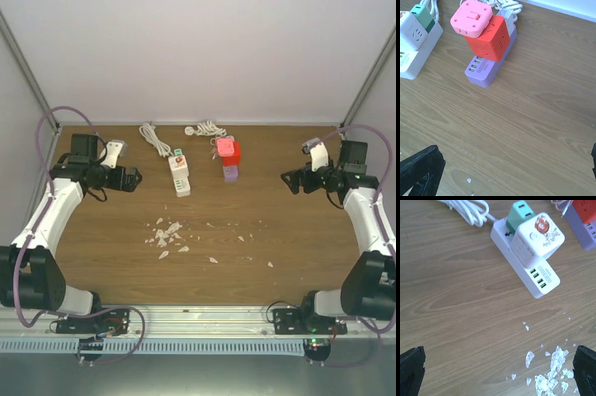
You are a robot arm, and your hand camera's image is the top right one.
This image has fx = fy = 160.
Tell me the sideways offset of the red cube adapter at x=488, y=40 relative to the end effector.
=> 0.048 meters left.
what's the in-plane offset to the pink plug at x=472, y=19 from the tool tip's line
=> 0.075 meters left; 0.074 meters up.
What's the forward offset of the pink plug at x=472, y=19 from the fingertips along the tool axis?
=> 0.224 meters.
